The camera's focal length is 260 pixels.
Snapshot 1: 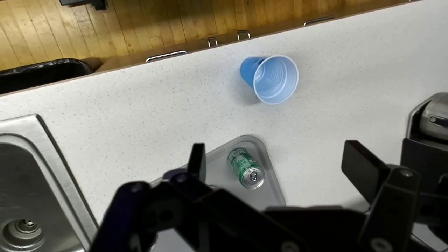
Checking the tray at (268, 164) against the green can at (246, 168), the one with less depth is the green can.
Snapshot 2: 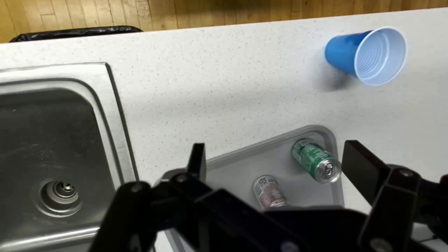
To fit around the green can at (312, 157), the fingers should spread 53 mm.
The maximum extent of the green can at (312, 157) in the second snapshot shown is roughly 109 mm.
